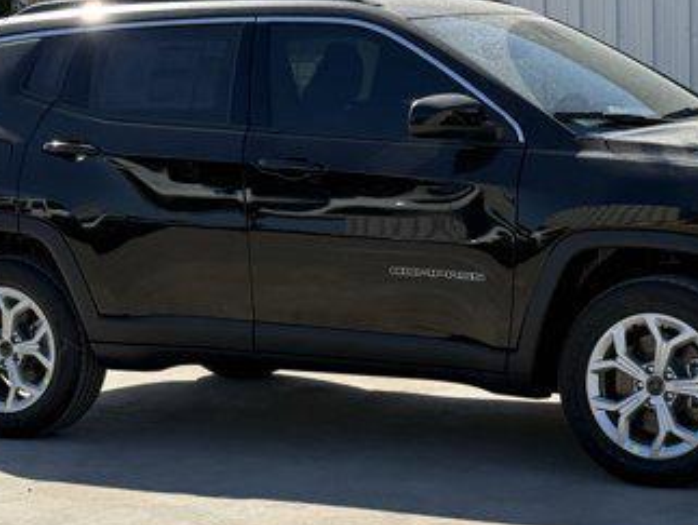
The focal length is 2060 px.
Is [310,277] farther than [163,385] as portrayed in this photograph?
No

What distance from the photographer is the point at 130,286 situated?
7.97 m

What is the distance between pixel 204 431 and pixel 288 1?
1817mm

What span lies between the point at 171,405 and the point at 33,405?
96 cm

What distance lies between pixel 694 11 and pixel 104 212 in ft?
32.4

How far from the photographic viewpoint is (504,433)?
26.9 ft

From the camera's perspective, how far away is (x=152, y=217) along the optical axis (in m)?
7.92

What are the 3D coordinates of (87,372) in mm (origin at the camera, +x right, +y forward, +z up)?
(-1029, 8190, -434)

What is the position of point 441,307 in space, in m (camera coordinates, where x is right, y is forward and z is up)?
(0.33, 7.33, -0.16)

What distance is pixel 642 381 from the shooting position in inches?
273

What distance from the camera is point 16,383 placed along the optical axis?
27.1ft

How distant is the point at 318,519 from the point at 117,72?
225 cm

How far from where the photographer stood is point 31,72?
8374 mm

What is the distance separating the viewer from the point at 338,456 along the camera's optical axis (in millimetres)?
7818

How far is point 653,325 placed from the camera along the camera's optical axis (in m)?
6.90

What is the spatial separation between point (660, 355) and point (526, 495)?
26.6 inches

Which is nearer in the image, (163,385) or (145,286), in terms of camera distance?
(145,286)

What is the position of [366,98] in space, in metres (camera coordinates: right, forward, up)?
(0.06, 7.61, 0.61)

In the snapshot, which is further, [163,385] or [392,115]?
[163,385]

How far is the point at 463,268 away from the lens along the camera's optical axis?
7.26m

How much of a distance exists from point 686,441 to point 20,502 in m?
2.30
